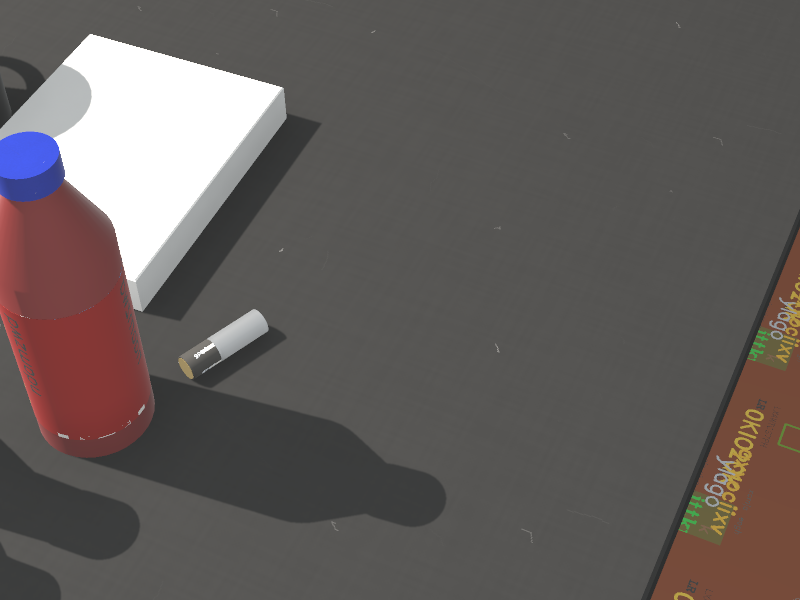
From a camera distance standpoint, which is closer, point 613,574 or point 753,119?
point 613,574

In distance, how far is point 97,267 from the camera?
61.2 centimetres

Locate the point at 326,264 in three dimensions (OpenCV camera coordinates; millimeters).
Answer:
(-42, -20, 784)

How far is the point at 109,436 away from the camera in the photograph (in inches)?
27.06

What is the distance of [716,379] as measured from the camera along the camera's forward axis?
725 millimetres

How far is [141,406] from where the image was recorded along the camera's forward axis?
69.4cm

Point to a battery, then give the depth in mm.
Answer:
[223, 344], 728 mm

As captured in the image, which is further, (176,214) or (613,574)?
(176,214)

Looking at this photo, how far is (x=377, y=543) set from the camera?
66.1 cm

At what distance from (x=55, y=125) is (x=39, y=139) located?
245mm

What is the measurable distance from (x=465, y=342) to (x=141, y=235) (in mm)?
189

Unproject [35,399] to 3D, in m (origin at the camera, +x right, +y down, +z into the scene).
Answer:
(-0.178, 0.048, 0.672)

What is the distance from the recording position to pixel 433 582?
25.43 inches

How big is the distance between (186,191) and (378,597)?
272mm

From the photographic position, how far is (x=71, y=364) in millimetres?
641

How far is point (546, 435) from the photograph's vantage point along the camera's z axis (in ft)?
2.30

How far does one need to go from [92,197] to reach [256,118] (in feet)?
0.37

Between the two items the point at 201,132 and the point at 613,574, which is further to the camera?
the point at 201,132
